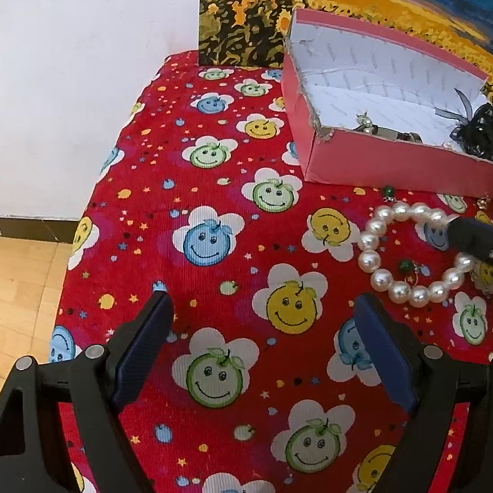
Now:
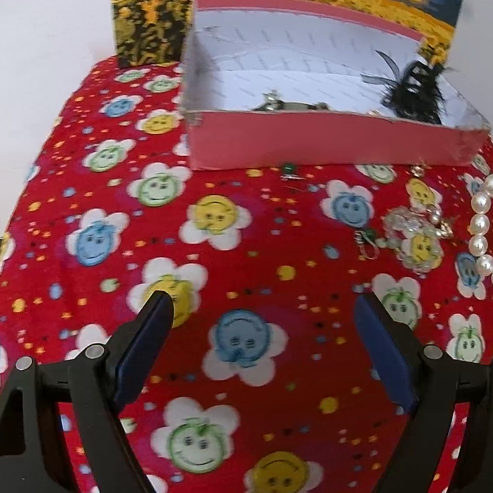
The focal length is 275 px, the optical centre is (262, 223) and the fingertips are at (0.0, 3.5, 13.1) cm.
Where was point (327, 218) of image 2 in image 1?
[420, 240]
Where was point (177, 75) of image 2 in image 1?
[265, 82]
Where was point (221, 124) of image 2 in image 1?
[343, 142]
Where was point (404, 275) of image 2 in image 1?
[476, 294]
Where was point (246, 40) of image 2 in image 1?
[336, 58]
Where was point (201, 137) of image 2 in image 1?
[326, 152]
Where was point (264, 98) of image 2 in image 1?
[359, 119]
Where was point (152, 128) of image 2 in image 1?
[254, 131]
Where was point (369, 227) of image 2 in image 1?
[450, 251]
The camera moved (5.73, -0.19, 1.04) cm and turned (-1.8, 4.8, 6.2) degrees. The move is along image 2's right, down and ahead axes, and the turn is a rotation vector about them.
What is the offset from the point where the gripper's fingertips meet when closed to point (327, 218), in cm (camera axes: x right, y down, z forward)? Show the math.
Match in image 1: (420, 240)
Lens distortion: too large to triangulate
Depth ≈ 17.2 cm
Right of the camera = (x − centre x) × depth / focal length = (327 − 262) × 17.2 / 275 = 4.1 cm
Down from the camera = (y − centre y) × depth / focal length = (218 − 223) × 17.2 / 275 = -0.3 cm
Offset = (right, down, depth) − fingertips = (4.1, -0.3, 17.2) − (0.0, 3.5, 13.1) = (4.1, -3.8, 4.1) cm
Between the fingers? no
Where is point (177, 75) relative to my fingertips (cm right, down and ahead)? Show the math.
Match in image 1: (265, 82)
Lens distortion: too large to triangulate
Depth ≈ 26.5 cm
Right of the camera ≈ -9.5 cm
Down from the camera ≈ -16.5 cm
Offset = (right, down, depth) − fingertips = (-9.5, -16.5, 26.5) − (0.0, 3.5, 13.1) = (-9.5, -20.0, 13.4) cm
Between the fingers? no
